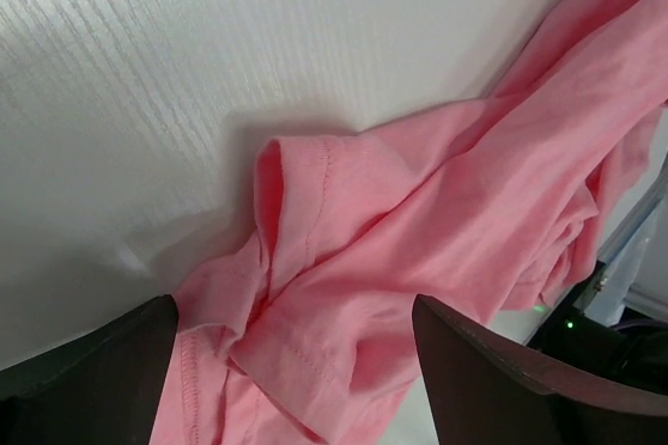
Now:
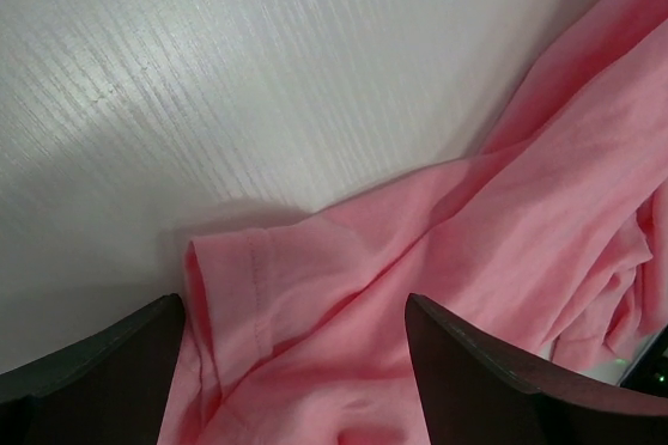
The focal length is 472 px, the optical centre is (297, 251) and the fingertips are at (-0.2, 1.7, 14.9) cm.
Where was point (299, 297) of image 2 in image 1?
[346, 210]
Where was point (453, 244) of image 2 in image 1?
[468, 175]
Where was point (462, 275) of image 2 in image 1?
[476, 203]
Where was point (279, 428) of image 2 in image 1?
[325, 330]
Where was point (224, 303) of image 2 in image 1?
[296, 206]
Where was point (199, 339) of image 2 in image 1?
[261, 241]
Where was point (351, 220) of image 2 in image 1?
[395, 142]
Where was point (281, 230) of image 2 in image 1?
[349, 140]
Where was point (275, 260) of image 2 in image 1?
[342, 169]
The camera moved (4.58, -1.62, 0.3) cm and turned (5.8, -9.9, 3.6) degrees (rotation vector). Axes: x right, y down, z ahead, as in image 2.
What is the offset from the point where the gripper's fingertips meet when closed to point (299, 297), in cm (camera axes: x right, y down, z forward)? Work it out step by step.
Same point in image 1: (346, 210)
Lens distortion: small
With the camera's turn undone = (346, 210) rotated by (-5.8, 9.9, -3.6) degrees = (429, 252)
Disparity in x = 429 - 299 = 130 px
Pixels from centre = 429 - 297 = 132 px
Depth = (focal length · move right - pixels from centre · move ahead) / disparity = (472 · 4.58 - 132 · 0.3) / 130 = (2161.76 - 39.6) / 130 = 2122.16 / 130 = 16.3 cm
Right of the camera = (x - centre x) · depth / focal length = (299 - 297) · 16.3 / 472 = 0.1 cm
Down from the camera = (y - centre y) · depth / focal length = (297 - 251) · 16.3 / 472 = 1.6 cm
From the fingertips = (right, down, depth) - fingertips = (0.1, 1.6, 16.3) - (-0.2, 1.7, 14.9) = (0.3, -0.1, 1.4) cm
Between the fingers? maybe
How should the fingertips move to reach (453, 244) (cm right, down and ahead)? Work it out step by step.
Same point in image 1: (468, 175)
Lens distortion: small
With the camera's turn undone = (468, 175) rotated by (-5.8, 9.9, -3.6) degrees = (560, 205)
Disparity in x = 560 - 453 = 107 px
Pixels from centre = 560 - 297 = 263 px
Depth = (focal length · move right - pixels from centre · move ahead) / disparity = (472 · 4.58 - 263 · 0.3) / 107 = (2161.76 - 78.9) / 107 = 2082.86 / 107 = 19.5 cm
Right of the camera = (x - centre x) · depth / focal length = (453 - 297) · 19.5 / 472 = 6.4 cm
Down from the camera = (y - centre y) · depth / focal length = (244 - 251) · 19.5 / 472 = -0.3 cm
From the fingertips = (right, down, depth) - fingertips = (6.4, -0.3, 19.5) - (-0.2, 1.7, 14.9) = (6.6, -2.0, 4.6) cm
Between the fingers? no
